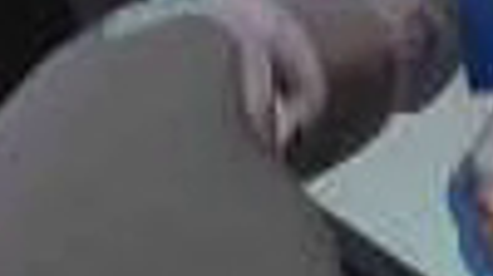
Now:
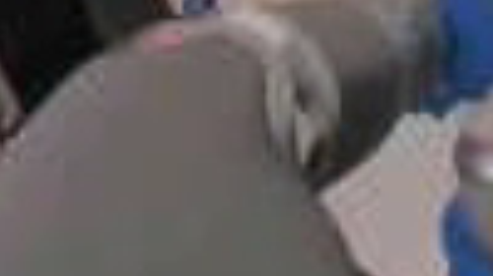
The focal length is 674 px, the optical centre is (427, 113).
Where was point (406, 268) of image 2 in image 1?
[415, 243]
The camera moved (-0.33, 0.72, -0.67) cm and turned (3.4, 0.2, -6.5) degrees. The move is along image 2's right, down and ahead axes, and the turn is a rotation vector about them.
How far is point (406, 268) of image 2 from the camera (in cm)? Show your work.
Same point in image 1: (415, 243)
Lens distortion: too large to triangulate
Depth ≈ 30.9 cm
